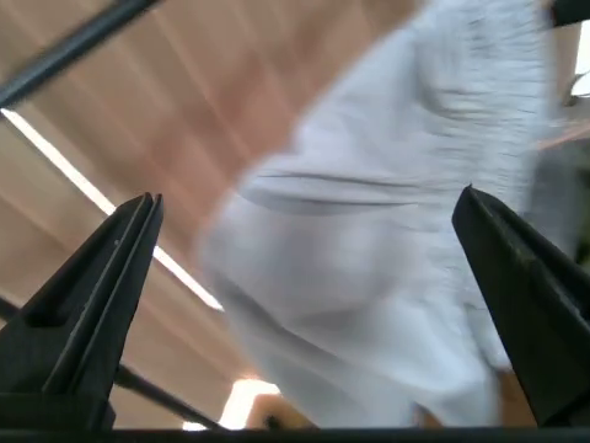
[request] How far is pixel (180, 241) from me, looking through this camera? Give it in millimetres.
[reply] 824
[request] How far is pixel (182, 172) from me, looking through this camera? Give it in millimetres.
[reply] 751
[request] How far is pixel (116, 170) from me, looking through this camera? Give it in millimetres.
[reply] 672
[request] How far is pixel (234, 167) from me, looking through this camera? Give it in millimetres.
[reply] 810
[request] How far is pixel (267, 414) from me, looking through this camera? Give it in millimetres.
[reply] 1152
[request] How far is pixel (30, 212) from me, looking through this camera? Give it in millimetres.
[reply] 627
